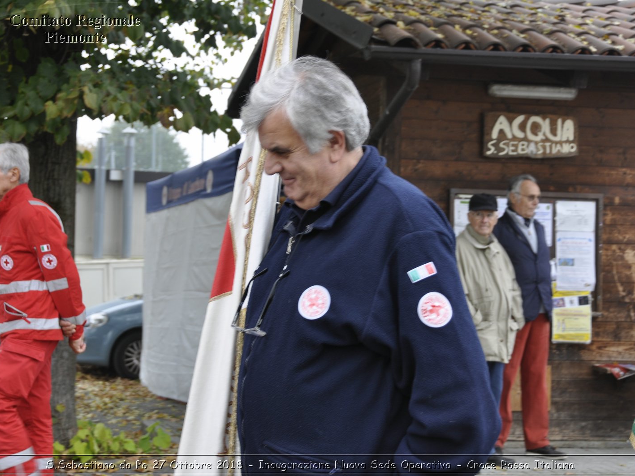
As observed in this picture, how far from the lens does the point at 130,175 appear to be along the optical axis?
22139mm

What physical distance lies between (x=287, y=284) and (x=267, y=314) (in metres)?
0.11

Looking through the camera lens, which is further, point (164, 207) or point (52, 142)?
point (164, 207)

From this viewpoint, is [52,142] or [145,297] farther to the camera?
[145,297]

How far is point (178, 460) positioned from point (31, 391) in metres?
1.94

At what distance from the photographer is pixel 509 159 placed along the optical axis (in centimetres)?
633

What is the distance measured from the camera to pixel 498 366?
544 cm

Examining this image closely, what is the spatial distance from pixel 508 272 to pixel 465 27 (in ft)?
6.46

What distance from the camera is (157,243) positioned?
880 centimetres

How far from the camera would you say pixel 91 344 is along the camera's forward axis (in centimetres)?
973

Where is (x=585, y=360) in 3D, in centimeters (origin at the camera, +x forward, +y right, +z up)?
(645, 233, -106)

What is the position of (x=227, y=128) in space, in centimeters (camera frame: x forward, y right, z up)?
(597, -73, 88)

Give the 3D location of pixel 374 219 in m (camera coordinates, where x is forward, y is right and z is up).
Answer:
(1.81, 0.14, 0.05)

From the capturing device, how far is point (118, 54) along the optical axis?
6.08m

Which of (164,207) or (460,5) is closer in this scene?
(460,5)

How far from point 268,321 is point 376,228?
0.39m

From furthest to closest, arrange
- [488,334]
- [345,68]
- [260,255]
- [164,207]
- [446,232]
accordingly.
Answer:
[164,207]
[345,68]
[488,334]
[260,255]
[446,232]

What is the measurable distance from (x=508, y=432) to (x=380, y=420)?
4402 mm

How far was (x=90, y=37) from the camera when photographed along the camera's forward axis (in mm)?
5341

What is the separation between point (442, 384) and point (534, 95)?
5023 millimetres

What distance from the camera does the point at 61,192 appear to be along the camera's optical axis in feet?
19.0

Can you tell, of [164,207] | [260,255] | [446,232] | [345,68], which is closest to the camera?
[446,232]

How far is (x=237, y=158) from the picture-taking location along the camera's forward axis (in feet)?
20.9
